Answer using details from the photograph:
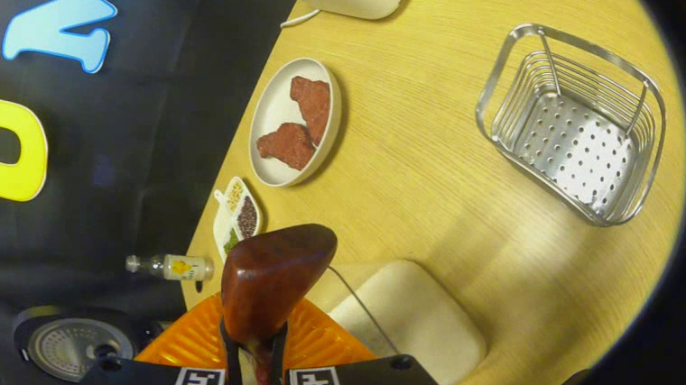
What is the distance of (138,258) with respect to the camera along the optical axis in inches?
18.22

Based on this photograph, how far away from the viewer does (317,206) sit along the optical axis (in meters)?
0.379

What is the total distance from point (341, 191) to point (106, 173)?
607 mm

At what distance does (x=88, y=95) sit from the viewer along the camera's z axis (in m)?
0.422

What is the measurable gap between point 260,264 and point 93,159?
71.9 cm

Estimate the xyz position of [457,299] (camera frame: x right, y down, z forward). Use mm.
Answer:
(107, 104, 222)

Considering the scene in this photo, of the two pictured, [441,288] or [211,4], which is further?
[211,4]

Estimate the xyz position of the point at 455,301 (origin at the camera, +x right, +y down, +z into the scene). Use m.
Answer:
(0.104, 0.104, 0.218)

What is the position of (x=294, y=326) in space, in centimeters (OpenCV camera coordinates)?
(-1.5, 6.2, 10.4)

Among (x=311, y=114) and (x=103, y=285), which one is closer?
(x=311, y=114)

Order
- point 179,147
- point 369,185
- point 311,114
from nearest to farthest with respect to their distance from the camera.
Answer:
1. point 369,185
2. point 311,114
3. point 179,147

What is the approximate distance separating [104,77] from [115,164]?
0.256 metres

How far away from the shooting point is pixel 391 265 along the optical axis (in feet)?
0.868

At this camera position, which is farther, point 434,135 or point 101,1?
point 101,1

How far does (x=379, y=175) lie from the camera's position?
31.1cm

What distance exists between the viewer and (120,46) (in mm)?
415

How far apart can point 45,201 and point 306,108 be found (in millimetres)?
723

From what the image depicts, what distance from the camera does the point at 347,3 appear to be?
0.289 metres

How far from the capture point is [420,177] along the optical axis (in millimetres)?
274

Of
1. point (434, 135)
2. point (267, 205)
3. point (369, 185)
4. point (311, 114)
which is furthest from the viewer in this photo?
point (267, 205)

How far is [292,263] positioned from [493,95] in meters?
0.237

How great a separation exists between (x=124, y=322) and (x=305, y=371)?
0.437 m

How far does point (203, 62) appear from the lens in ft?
1.811
